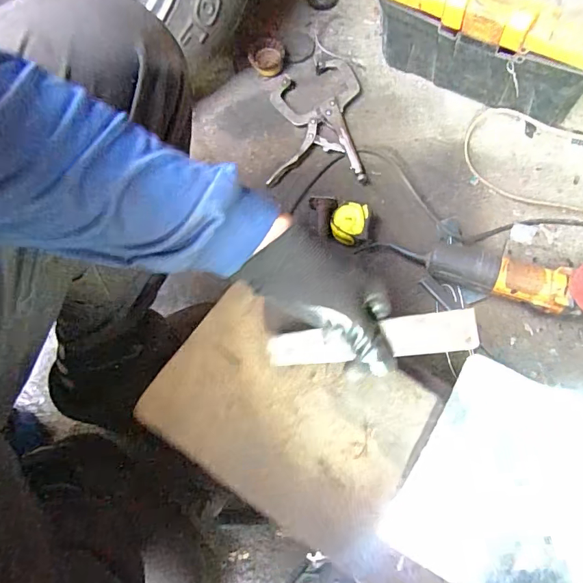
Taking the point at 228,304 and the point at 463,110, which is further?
the point at 463,110

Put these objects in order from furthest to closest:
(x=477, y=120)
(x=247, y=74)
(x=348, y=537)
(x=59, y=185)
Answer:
(x=247, y=74), (x=477, y=120), (x=348, y=537), (x=59, y=185)

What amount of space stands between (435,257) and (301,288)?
390mm

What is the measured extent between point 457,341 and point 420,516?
0.14 metres

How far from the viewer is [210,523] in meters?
0.64

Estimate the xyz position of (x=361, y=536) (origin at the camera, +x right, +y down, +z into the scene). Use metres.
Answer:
(0.057, 0.194, 0.346)

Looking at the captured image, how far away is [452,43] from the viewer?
2.250ft

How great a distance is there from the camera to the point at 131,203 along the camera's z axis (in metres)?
0.32

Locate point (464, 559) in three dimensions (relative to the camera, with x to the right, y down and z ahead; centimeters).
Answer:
(13.5, 20.9, 33.0)

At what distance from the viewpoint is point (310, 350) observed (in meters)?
0.37

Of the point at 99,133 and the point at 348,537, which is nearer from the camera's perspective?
the point at 99,133

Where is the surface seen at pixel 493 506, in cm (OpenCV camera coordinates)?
(16.3, 17.3, 33.9)

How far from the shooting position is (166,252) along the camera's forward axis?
1.108 feet

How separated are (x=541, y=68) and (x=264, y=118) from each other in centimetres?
47.9

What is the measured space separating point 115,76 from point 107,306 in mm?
239

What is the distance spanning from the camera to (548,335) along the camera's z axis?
0.64 metres

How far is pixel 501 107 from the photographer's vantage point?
76.1 cm

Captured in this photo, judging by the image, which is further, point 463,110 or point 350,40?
point 350,40

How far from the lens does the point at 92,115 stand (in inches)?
11.83

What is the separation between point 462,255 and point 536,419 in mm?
347

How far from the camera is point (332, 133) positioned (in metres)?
0.80

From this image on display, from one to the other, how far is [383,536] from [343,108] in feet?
2.37

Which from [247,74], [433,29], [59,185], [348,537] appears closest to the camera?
[59,185]
